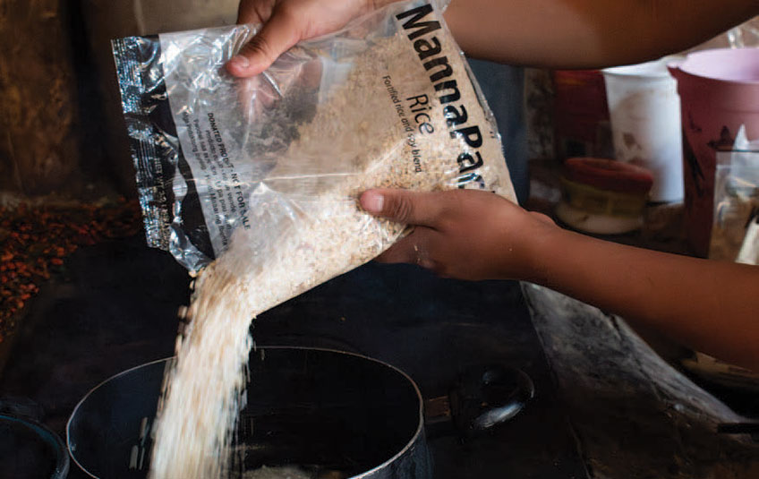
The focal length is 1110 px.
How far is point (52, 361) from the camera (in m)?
0.896
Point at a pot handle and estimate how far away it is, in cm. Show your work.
Pixel: (480, 400)
Edge pixels: (427, 423), (530, 379)
Apparent size = sqrt((530 - 427)^2 + (423 - 379)^2) = 112 px
Physical size ≈ 7.8 cm
Distance from the camera = focal length * physical size / apparent size = 1110 * 7.8 / 112 = 77.3 cm
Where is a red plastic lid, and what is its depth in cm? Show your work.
Pixel: (609, 175)
Edge pixels: (564, 166), (652, 183)
Apparent size = sqrt((652 - 564)^2 + (183 - 166)^2) = 90 px
Physical size ≈ 10.1 cm
Distance from the camera = focal length * physical size / apparent size = 1110 * 10.1 / 90 = 124.6 cm
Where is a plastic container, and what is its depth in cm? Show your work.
Pixel: (648, 124)
Edge pixels: (632, 66), (669, 201)
Apparent size = sqrt((669 - 632)^2 + (201 - 66)^2) = 140 px
Physical size ≈ 16.1 cm
Distance from the camera = focal length * physical size / apparent size = 1110 * 16.1 / 140 = 127.7 cm
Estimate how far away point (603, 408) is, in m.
0.859
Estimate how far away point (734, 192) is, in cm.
107.8
